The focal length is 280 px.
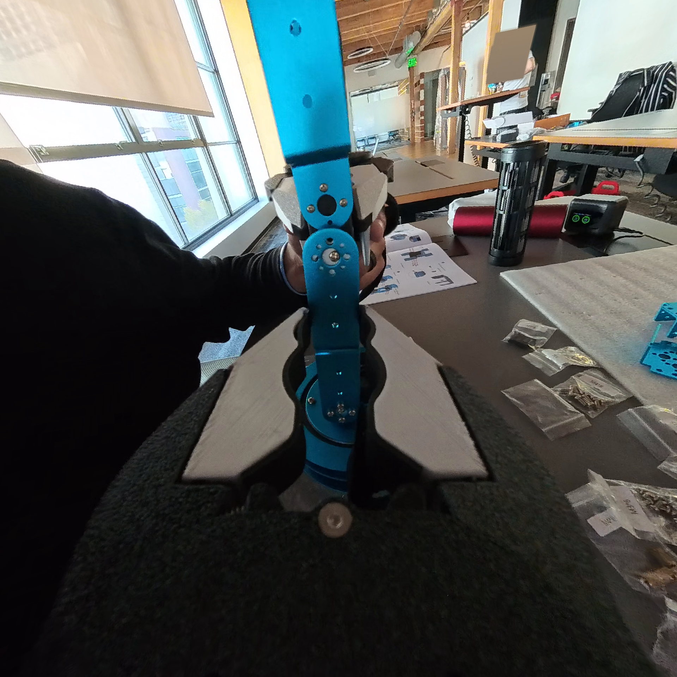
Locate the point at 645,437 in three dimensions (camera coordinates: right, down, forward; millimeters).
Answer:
(244, 79, 226)

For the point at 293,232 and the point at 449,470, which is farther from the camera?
the point at 293,232

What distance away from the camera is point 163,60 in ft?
7.766

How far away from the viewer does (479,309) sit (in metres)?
0.412

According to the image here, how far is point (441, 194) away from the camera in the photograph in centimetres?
111.3

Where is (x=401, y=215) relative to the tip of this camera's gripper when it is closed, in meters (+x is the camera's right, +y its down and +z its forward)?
(0.266, -0.508, 1.052)

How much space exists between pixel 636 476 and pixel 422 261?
452 mm

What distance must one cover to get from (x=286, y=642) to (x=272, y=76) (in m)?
0.138

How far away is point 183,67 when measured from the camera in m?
2.654

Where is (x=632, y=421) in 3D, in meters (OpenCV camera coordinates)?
(0.244, 0.069, 0.236)

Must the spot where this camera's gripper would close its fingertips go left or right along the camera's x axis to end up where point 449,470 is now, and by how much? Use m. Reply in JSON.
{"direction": "right", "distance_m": 0.026}

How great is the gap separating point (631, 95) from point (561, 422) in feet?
12.068

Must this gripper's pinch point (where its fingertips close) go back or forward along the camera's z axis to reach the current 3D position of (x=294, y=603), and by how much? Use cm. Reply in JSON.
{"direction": "back", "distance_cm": 11.0}

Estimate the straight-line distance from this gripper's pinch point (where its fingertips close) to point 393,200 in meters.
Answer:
0.201

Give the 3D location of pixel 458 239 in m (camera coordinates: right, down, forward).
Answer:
(0.270, -0.221, 0.638)

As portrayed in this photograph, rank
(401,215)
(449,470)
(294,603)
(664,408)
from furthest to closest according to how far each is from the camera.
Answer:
1. (401,215)
2. (664,408)
3. (449,470)
4. (294,603)

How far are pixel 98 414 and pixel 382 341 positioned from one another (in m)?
0.302

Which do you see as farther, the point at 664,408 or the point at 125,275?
the point at 125,275

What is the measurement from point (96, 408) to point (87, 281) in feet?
0.390

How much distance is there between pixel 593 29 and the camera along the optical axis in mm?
4395

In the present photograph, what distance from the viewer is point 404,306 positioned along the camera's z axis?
17.89 inches

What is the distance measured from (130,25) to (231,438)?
3373mm

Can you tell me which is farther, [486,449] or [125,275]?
[125,275]

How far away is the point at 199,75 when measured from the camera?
115.06 inches

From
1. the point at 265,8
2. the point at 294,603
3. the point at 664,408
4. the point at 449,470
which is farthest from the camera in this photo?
the point at 664,408

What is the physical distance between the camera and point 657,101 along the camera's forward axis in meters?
2.225

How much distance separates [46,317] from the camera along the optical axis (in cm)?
23.1
